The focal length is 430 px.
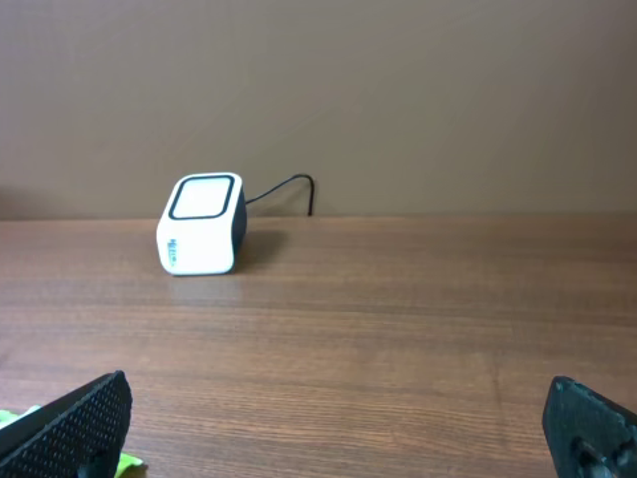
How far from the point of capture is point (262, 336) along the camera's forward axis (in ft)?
1.31

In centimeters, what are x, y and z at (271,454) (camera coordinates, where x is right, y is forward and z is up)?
(-3.1, 28.9, -14.4)

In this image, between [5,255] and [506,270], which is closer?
[506,270]

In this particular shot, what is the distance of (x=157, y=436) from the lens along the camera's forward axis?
0.31 m

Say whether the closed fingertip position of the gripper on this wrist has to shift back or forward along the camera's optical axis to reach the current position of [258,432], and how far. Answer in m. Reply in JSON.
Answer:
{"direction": "forward", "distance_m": 0.212}

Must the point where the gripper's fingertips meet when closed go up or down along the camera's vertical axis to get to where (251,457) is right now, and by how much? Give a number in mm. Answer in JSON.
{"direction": "down", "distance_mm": 111}

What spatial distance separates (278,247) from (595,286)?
359mm

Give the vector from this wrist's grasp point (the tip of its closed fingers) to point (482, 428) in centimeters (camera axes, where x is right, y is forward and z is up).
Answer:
(10.8, 19.4, -9.5)

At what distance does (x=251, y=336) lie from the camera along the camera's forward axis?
1.318ft

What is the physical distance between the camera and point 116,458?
3.61 inches

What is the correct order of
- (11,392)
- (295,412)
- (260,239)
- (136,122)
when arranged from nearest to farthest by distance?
(295,412), (11,392), (260,239), (136,122)

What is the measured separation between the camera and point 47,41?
0.59 m

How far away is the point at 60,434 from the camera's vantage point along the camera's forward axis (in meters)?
0.07

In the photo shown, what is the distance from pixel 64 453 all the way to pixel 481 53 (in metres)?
0.56

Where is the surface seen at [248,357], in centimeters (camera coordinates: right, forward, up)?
(-6.0, 37.6, -10.3)

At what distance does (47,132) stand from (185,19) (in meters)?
0.28

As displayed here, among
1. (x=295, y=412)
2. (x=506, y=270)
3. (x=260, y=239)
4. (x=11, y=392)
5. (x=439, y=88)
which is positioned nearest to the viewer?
(x=295, y=412)

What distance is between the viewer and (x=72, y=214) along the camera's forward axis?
0.72m

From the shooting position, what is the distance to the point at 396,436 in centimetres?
29.1

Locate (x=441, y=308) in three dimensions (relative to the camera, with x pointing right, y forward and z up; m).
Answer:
(0.119, 0.410, -0.067)

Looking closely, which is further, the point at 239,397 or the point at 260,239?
the point at 260,239

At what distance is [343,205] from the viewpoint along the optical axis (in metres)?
0.63

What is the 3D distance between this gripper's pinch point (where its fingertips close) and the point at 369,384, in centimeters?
25.5

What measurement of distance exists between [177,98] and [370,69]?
10.54 inches

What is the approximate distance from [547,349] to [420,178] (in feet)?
0.99

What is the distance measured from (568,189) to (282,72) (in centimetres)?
40.9
